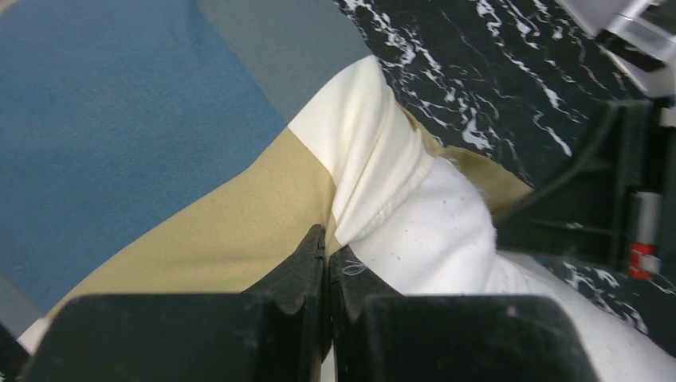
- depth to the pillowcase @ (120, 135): 25.0 cm
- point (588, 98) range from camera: 45.0 cm
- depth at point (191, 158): 25.1 cm
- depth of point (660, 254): 18.4 cm
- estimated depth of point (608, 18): 47.9 cm
